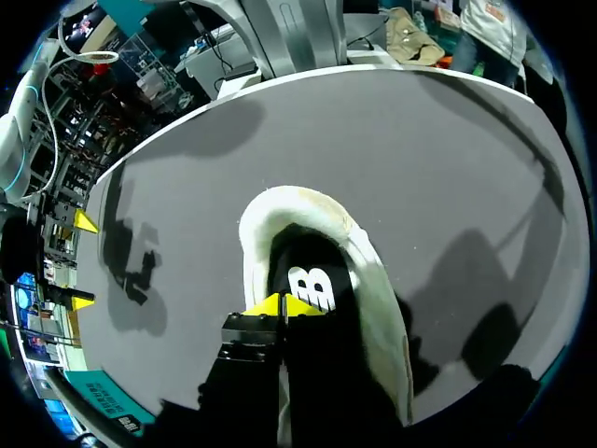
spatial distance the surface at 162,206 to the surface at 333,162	26.3 cm
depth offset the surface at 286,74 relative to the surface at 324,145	31.2 cm
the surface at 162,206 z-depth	26.7 cm
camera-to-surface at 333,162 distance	20.9 cm
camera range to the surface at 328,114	23.5 cm
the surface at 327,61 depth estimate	47.5 cm
